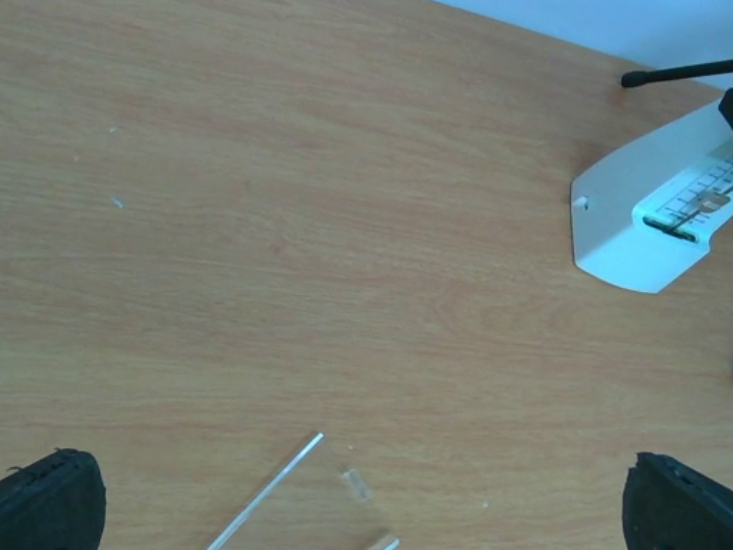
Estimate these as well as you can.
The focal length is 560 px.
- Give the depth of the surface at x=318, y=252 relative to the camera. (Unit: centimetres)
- I'd estimate 41.0 cm.
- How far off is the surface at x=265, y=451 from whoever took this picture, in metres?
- 0.335 m or so.
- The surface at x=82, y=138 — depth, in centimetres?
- 38.3 cm from the camera.
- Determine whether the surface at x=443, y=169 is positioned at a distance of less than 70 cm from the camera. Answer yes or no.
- yes
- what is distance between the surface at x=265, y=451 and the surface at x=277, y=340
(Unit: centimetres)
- ~7.2 cm
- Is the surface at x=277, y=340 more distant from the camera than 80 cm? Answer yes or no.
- no
